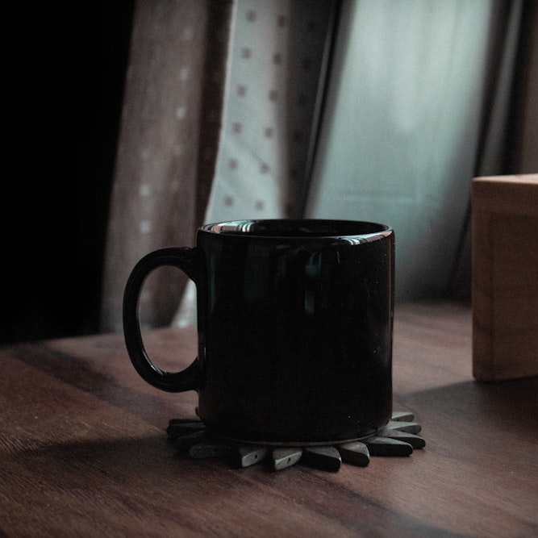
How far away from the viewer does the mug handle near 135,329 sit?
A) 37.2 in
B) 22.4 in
B
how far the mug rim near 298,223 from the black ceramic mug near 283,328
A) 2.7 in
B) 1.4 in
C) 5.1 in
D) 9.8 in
A
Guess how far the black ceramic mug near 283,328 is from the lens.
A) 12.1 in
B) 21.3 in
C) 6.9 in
B
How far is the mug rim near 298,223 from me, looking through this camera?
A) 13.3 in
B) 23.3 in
B
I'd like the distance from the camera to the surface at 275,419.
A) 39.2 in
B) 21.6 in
B
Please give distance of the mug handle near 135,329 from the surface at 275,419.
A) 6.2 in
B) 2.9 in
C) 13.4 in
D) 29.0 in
B
